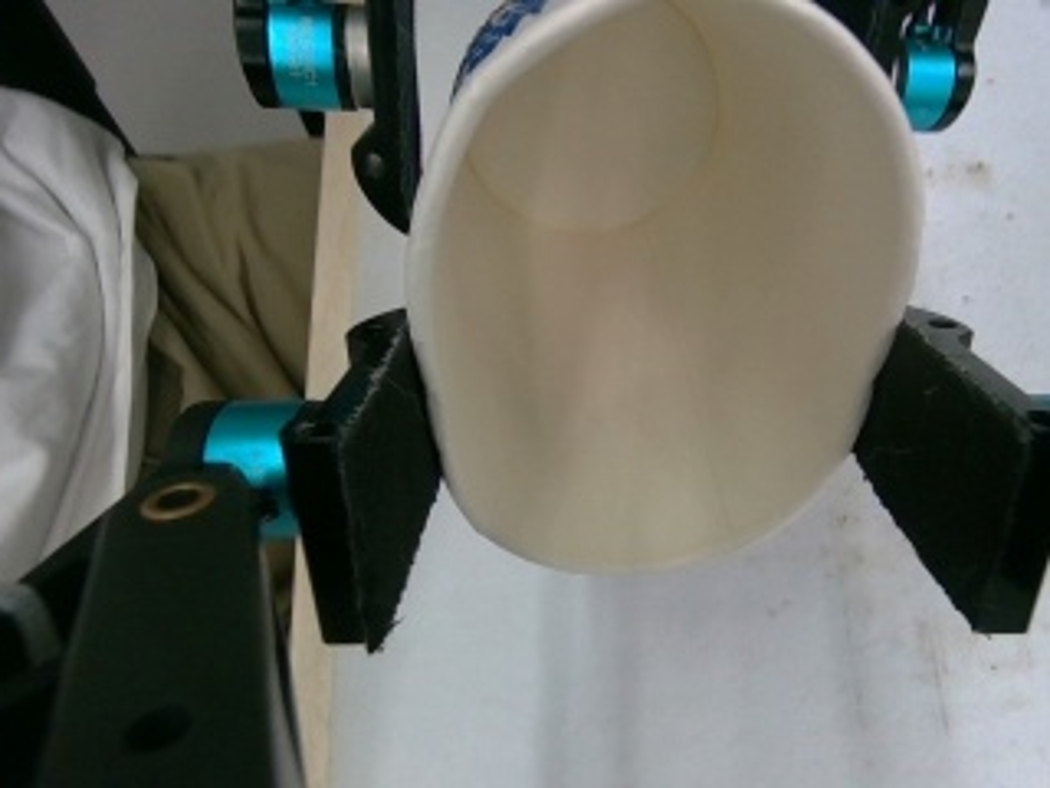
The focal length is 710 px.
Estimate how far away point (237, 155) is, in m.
0.347
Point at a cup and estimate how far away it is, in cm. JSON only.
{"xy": [667, 224], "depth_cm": 14.8}
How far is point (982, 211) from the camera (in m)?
0.239
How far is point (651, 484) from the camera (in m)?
0.114
